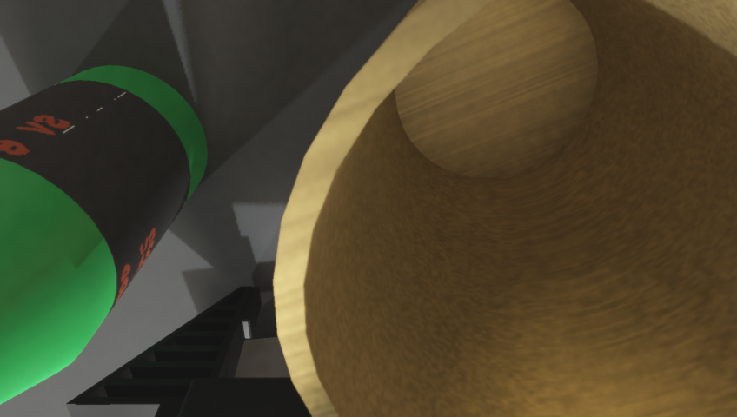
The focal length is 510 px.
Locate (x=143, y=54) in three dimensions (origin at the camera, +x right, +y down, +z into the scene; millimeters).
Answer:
(-57, -39, 130)

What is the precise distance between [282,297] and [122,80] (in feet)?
0.316

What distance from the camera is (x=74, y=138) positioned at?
95mm

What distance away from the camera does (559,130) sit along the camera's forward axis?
0.134 metres

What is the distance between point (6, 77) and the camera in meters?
0.133

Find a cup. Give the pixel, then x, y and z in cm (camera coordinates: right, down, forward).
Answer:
(522, 217), at (3.8, 0.2, 12.5)

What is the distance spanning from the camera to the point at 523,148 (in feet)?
0.447

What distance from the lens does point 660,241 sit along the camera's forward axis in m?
0.099

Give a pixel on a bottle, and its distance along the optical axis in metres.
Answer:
(84, 208), 0.087 metres

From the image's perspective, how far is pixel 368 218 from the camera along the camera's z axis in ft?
0.288

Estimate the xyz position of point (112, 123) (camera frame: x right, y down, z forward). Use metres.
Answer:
(-0.053, -0.018, 0.106)

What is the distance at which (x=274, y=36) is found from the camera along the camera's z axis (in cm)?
12.7

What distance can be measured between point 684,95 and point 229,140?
108 millimetres

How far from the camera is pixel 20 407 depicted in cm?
19.5
